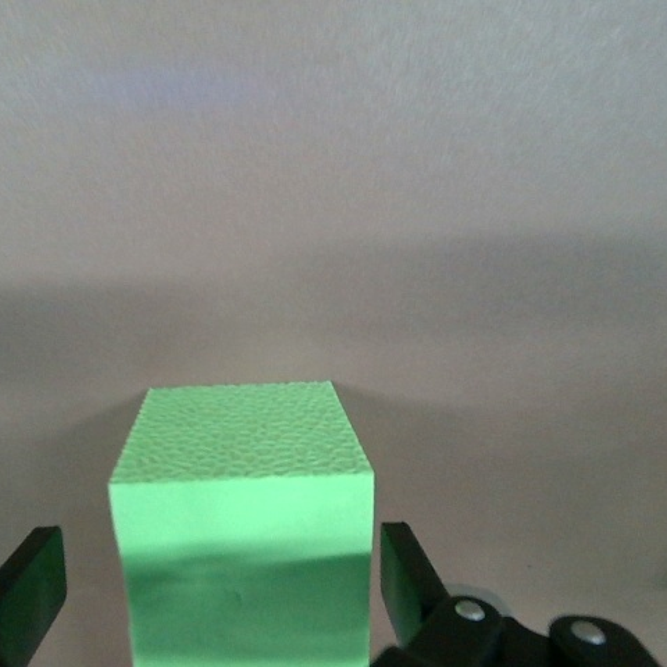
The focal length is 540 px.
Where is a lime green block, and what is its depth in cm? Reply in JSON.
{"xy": [243, 485], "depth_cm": 12.1}
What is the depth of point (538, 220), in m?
0.166
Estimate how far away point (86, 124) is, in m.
0.154
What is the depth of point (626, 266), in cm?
17.1
